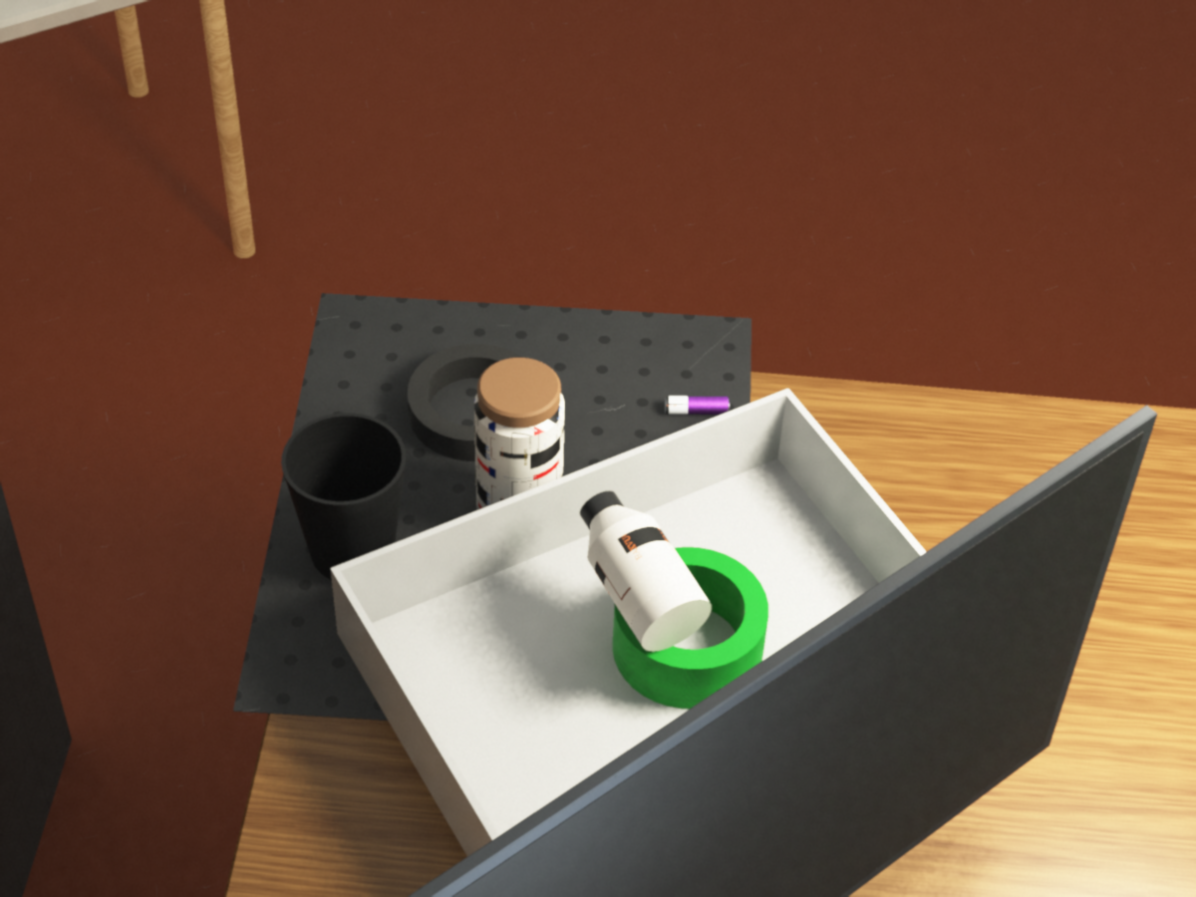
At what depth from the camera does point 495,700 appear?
58.47 inches

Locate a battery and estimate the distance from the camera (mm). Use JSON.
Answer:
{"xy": [697, 405], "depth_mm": 1672}

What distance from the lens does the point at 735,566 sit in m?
1.51

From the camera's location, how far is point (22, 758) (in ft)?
6.78

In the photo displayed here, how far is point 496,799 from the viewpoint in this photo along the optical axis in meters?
1.43

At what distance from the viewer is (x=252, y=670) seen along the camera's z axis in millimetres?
1501

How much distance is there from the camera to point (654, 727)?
1473mm

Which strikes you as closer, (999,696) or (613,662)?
(999,696)

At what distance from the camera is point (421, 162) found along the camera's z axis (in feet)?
9.47

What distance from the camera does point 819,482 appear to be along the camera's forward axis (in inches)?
62.86

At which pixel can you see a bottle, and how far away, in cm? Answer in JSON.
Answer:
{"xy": [643, 573], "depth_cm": 143.2}

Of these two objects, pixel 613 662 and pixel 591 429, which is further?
pixel 591 429

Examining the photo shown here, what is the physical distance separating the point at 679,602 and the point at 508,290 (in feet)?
4.42

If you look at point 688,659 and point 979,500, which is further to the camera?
point 979,500

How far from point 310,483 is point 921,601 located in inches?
23.81

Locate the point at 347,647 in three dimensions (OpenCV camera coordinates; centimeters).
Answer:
(-18.0, 14.3, 151.1)

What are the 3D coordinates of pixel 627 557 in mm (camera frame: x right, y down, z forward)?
(20, 75, 1440)

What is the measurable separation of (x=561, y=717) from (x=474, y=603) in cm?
11.9

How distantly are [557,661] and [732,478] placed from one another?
0.22 meters
